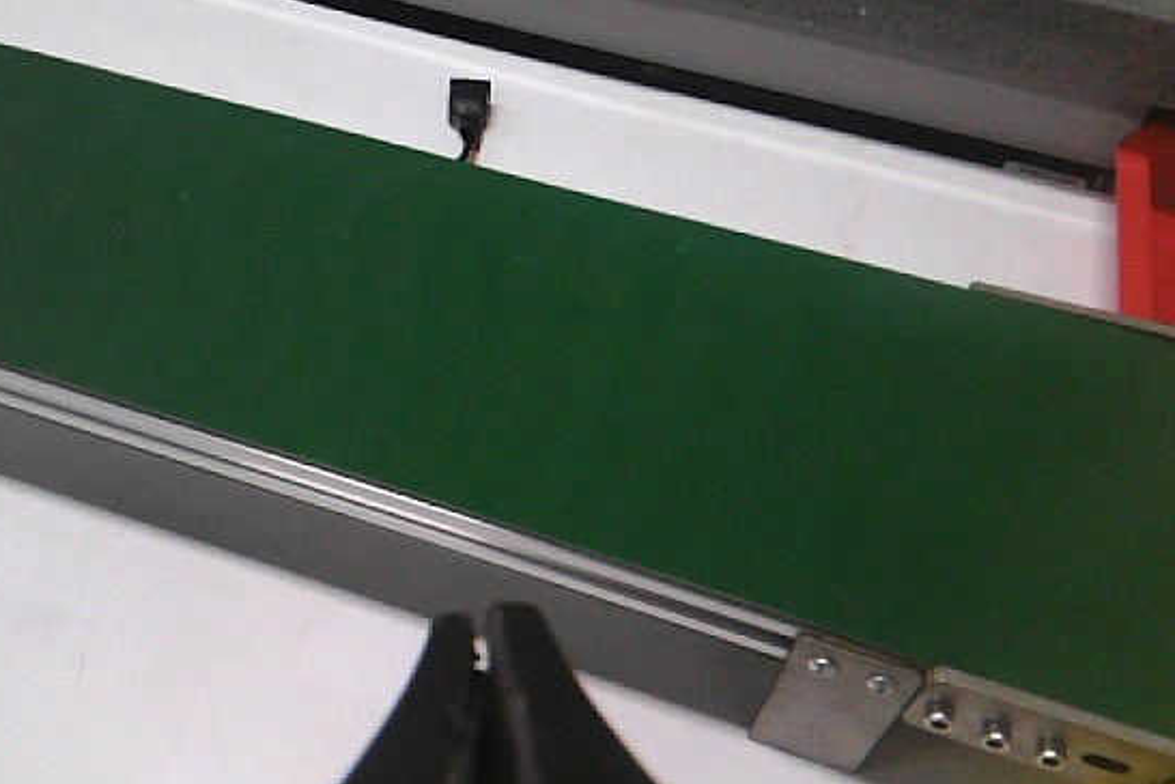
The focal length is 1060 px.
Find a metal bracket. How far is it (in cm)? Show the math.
Position in the image: (838, 703)
Edges: (775, 681), (890, 724)
Span in the image = sqrt((890 - 775)^2 + (724 - 681)^2) = 123 px
Physical span: about 3.3 cm
Distance from the camera = focal length * physical span / span in the image = 1060 * 3.3 / 123 = 28.4 cm
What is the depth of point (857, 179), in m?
0.509
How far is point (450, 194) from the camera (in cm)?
39.0
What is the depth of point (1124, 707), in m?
0.273
